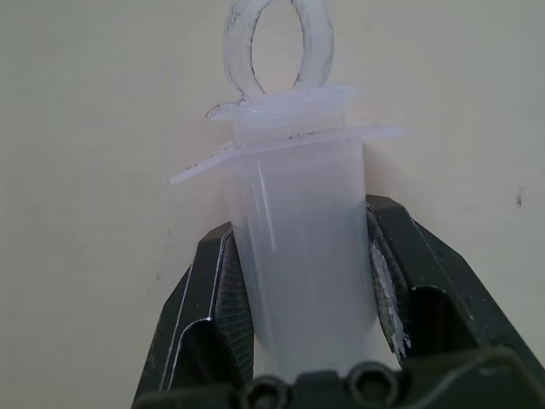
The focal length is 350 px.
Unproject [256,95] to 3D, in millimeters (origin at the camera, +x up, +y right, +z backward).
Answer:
(25, -4, -79)

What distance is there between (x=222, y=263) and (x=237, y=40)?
0.160ft

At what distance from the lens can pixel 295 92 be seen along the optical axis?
7.7 centimetres

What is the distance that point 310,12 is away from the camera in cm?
7.5

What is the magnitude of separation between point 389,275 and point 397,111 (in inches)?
2.05

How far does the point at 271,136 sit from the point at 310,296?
37mm

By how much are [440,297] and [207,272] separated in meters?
0.044

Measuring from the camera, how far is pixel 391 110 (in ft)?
0.330

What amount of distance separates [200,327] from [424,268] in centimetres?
4.2

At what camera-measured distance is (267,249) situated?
0.078 metres

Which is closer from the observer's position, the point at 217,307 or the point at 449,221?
the point at 217,307

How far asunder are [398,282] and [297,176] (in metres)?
0.029

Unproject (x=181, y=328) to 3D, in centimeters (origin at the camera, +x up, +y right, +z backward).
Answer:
(-2.2, -1.6, -6.3)

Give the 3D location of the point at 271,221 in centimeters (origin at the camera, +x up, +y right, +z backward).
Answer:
(-0.4, 0.0, -7.6)

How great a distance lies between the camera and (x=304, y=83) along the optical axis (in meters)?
0.080

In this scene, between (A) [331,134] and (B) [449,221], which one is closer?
(A) [331,134]

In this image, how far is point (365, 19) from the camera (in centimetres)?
9.8

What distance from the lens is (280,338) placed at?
83 mm

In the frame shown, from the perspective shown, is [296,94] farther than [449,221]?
No

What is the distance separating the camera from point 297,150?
74 mm

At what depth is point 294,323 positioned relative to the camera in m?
0.082
